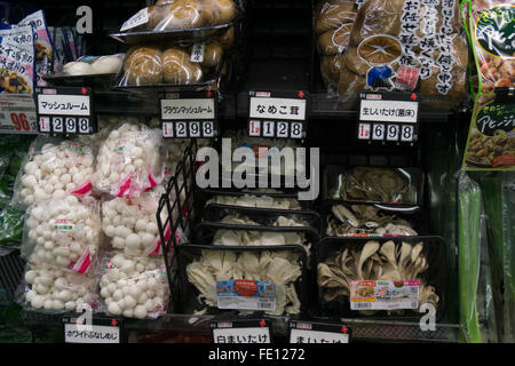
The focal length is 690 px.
Which is of larger size, the price tag at pixel (318,333) or the packaged oyster mushrooms at pixel (243,279)?
The packaged oyster mushrooms.

The packaged oyster mushrooms at pixel (243,279) is how far from the price tag at pixel (318,333)?
139 mm.

Estimate depth: the price tag at pixel (318,333).
1026 mm.

how far away is the packaged oyster mushrooms at pixel (243,279) from the camera in this shot
1056 mm.

